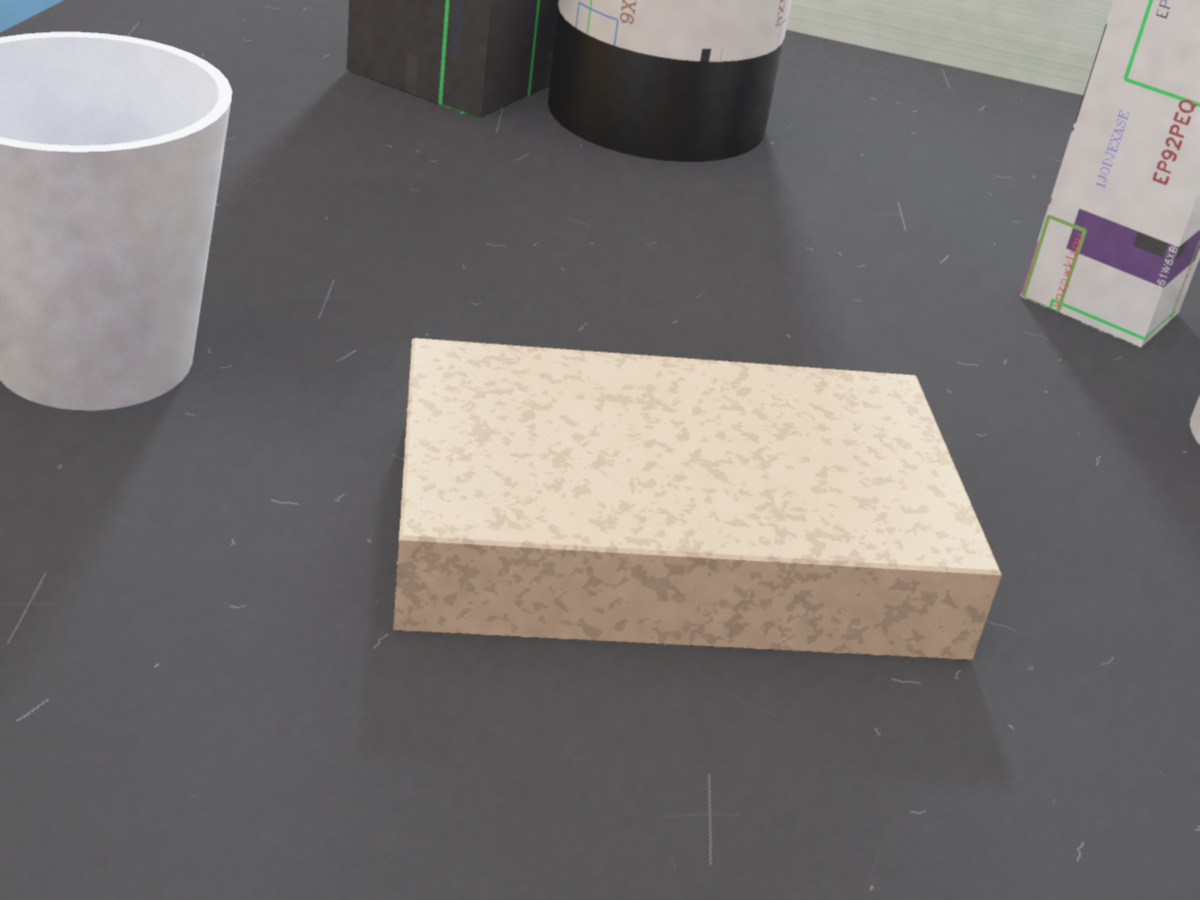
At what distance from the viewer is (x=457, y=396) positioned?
15.42 inches

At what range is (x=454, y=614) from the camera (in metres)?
0.356

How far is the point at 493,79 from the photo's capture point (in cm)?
60.0

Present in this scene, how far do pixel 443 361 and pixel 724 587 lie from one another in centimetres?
9.9

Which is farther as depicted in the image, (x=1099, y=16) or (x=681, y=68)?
(x=1099, y=16)

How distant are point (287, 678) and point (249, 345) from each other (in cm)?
13.9

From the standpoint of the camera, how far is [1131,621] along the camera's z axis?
0.396m

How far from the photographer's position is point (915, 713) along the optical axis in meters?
0.358

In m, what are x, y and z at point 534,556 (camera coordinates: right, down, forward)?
(-0.015, 0.024, 0.348)

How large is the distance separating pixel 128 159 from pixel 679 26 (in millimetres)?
255

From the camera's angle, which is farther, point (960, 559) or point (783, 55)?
point (783, 55)

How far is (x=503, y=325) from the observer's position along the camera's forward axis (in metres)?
0.478

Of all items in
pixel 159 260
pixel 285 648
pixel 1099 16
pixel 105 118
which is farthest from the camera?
pixel 1099 16

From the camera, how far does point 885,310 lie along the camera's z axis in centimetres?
51.7

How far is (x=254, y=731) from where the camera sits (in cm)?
32.8

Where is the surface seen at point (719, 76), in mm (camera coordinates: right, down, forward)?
(44, -138, 579)

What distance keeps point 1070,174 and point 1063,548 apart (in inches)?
5.88

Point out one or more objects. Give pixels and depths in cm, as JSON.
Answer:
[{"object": "box", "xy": [683, 505], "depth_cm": 36.6}]
